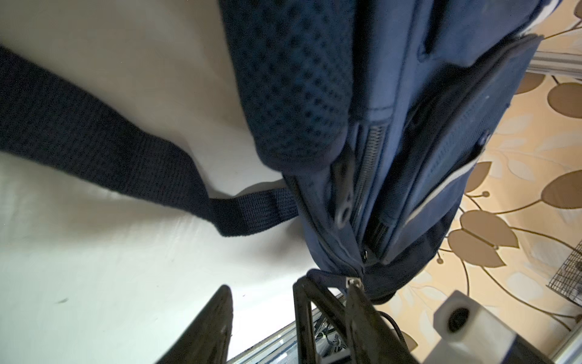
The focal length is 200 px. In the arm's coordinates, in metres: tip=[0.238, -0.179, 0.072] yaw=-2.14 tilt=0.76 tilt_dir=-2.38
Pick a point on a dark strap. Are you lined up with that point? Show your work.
Dark strap: at (252, 208)
Spot straight below the gripper: (228, 227)
Error right in the image: about 0.019 m
Error up in the image: about 0.002 m
Image right, in the arm's axes = (cos(yaw), sin(yaw)) = (cos(-2.14), sin(-2.14)) = (-0.539, -0.842)
Image up, in the arm's axes = (-sin(yaw), cos(yaw)) = (0.842, -0.539)
Move = error right * image right + error up * image up = 0.019 * (-0.539, -0.842) + 0.002 * (0.842, -0.539) = (-0.009, -0.017) m
Target = tip + move = (0.238, -0.179) + (-0.009, -0.017) = (0.229, -0.196) m
Length of the move = sqrt((-0.009)^2 + (-0.017)^2) = 0.019 m
Lined up (within 0.02 m)? 0.019 < 0.02, so yes
